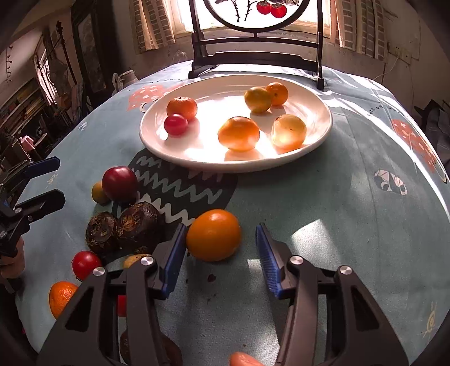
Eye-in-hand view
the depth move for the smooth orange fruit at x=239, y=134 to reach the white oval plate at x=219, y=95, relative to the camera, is farther
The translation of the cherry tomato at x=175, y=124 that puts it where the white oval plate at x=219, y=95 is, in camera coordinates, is 2.1 inches right, 3.3 inches up and 3.3 inches forward.
